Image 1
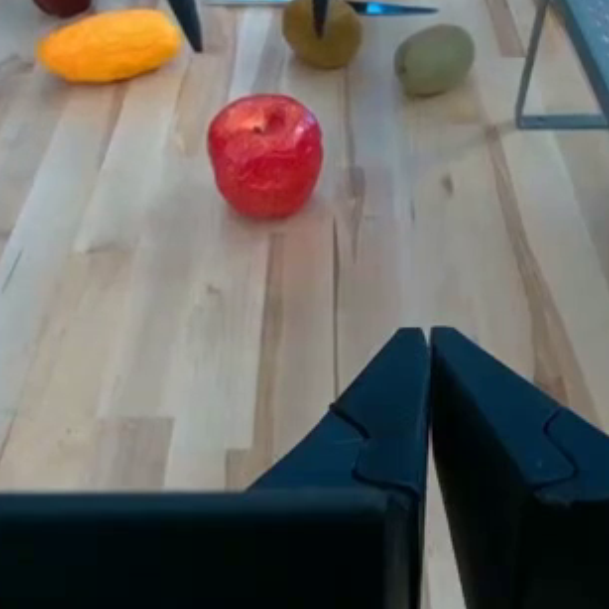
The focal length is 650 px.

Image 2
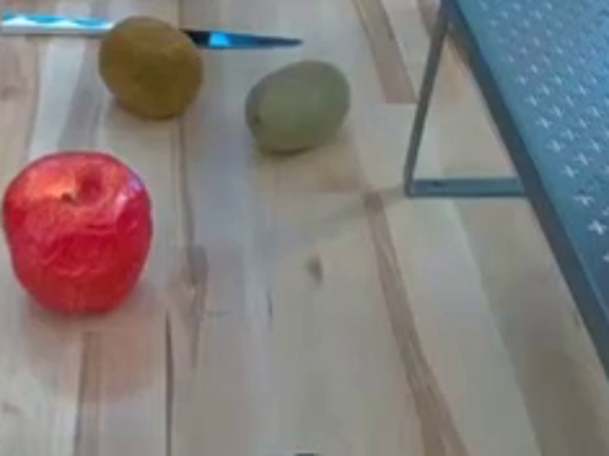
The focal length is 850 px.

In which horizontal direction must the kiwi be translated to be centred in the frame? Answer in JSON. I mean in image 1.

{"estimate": "left"}

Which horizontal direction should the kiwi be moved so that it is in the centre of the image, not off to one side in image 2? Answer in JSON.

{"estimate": "right"}

